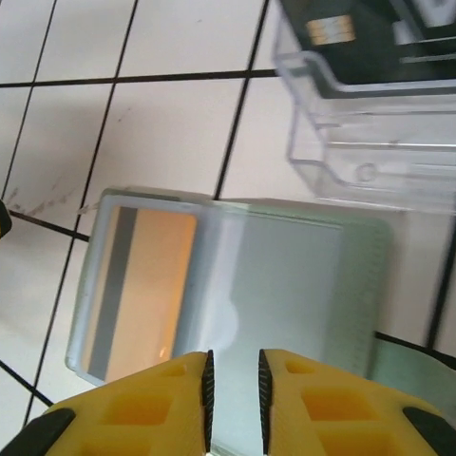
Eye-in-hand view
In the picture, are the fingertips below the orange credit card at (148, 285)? Yes.
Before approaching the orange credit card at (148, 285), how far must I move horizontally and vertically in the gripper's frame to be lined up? Left: 0.040m; down: 0.030m.
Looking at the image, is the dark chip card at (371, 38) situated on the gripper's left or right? Right.
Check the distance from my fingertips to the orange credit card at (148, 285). 0.095m.
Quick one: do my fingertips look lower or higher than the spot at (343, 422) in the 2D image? Higher.
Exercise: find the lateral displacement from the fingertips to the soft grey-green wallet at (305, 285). Right: 0.027m.
